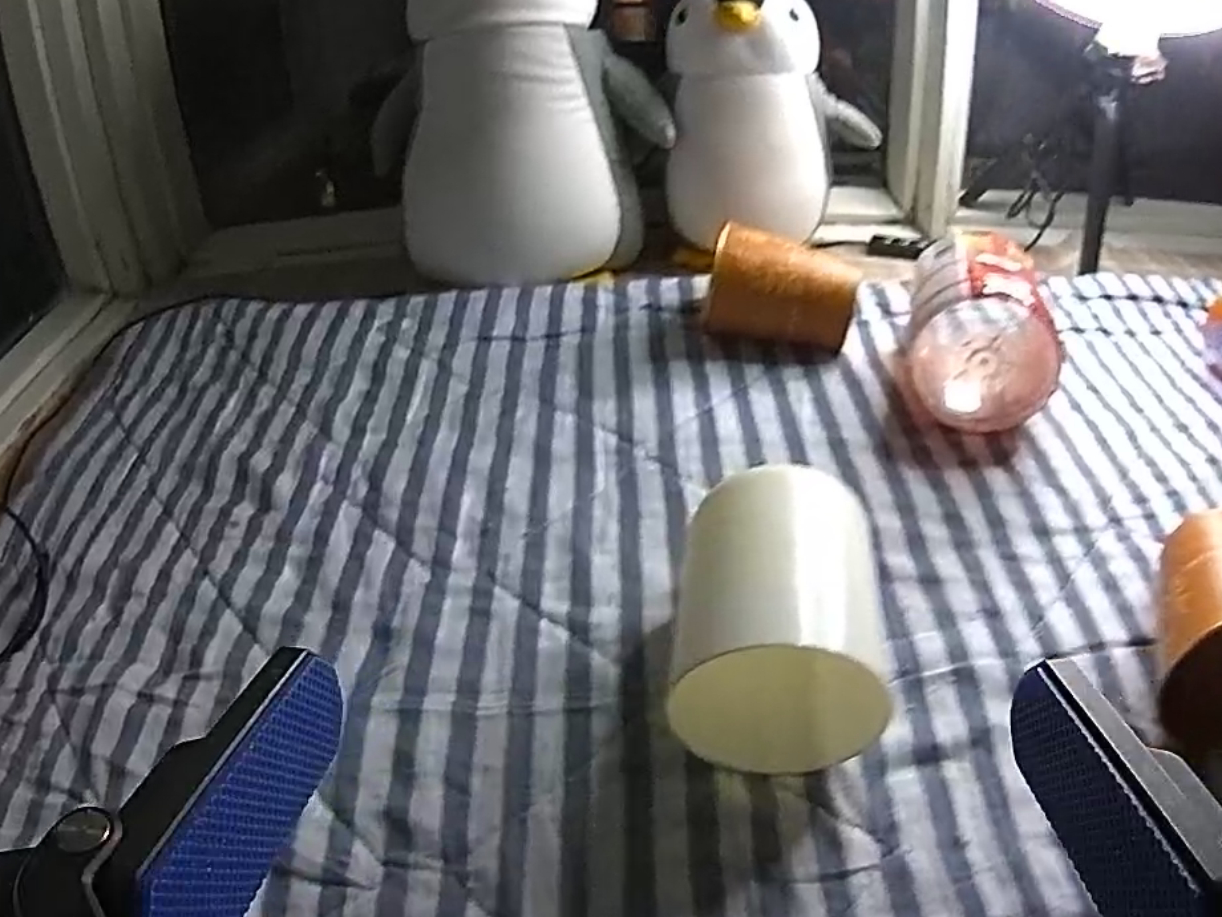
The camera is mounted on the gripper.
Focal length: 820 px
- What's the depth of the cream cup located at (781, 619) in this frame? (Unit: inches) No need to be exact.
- Somewhere near 10 in.
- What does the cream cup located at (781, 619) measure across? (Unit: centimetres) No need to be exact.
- My estimate is 7 cm.
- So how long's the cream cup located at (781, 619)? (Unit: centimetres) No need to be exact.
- Approximately 11 cm.
